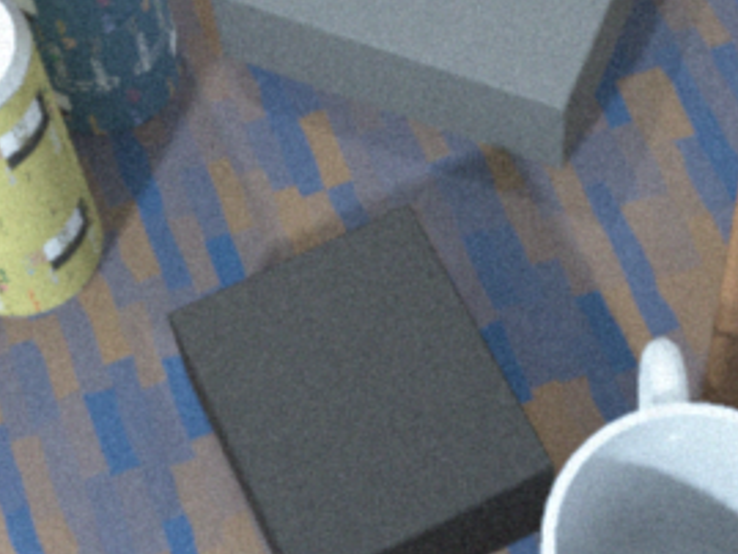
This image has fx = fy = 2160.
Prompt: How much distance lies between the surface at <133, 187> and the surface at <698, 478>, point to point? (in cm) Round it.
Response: 23 cm

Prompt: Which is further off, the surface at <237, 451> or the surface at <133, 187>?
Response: the surface at <133, 187>

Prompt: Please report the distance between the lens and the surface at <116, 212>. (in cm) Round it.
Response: 76 cm

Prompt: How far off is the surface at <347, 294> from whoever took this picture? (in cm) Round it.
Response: 68 cm

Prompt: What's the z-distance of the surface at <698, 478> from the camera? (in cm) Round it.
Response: 64 cm

